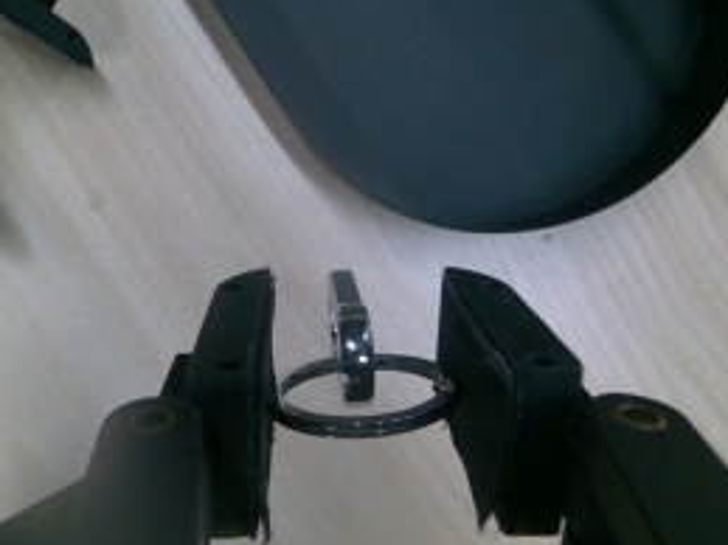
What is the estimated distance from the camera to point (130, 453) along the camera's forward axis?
0.063 metres

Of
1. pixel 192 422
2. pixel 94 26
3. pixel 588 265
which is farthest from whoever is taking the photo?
pixel 588 265

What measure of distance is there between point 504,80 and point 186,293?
13.6 centimetres

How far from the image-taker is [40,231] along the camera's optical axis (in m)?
0.212

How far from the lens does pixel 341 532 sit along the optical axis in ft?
0.767

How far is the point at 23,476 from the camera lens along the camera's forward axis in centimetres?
21.9

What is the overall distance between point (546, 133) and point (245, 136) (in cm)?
10.6

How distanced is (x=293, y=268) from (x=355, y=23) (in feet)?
0.289

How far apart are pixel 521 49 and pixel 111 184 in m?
0.152

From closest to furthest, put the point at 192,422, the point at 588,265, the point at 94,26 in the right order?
the point at 192,422 → the point at 94,26 → the point at 588,265

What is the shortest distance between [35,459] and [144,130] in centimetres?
13.1

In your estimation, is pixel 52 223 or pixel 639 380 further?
pixel 639 380

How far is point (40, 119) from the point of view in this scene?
8.19 inches

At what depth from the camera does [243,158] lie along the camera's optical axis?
8.48 inches

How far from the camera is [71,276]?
0.214 meters

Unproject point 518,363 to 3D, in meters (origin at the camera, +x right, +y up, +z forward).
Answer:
(0.019, -0.011, 0.077)

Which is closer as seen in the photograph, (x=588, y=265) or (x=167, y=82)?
(x=167, y=82)

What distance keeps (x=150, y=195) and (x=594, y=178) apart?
6.25 inches

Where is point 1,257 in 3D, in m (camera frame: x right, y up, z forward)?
(-0.133, 0.006, 0.211)

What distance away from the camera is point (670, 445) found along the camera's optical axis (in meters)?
0.069

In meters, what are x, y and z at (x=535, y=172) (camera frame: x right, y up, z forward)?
(0.060, 0.035, 0.225)

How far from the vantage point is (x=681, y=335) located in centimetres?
23.8
